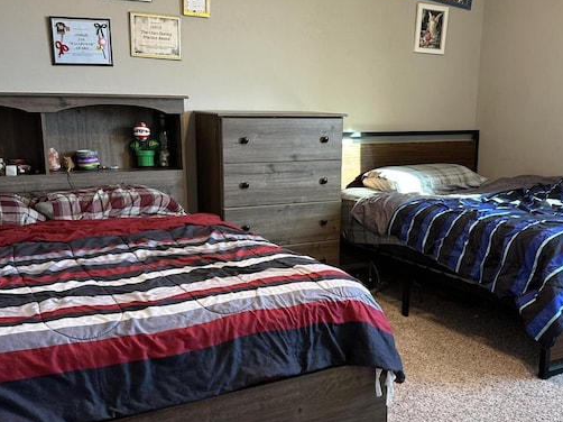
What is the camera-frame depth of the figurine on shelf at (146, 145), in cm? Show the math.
Opposite edges: (146, 123), (140, 168)
Actual size parallel to the image plane ≈ 27.4 cm
Size in pixels = √((146 - 140)² + (168 - 123)²) = 45 px
Focal length ≈ 640 px
Depth = focal length · actual size / size in pixels = 640 · 27.4 / 45 = 389.7 cm
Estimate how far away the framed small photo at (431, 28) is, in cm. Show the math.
Opposite edges: (433, 4), (428, 54)
Actual size parallel to the image plane ≈ 38.0 cm
Size in pixels = √((433 - 428)² + (54 - 4)²) = 50 px
Depth = focal length · actual size / size in pixels = 640 · 38.0 / 50 = 486.4 cm
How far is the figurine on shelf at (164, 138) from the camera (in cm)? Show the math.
Opposite edges: (162, 114), (164, 168)
Actual size parallel to the image plane ≈ 33.2 cm
Size in pixels = √((164 - 162)² + (168 - 114)²) = 54 px
Depth = focal length · actual size / size in pixels = 640 · 33.2 / 54 = 393.5 cm
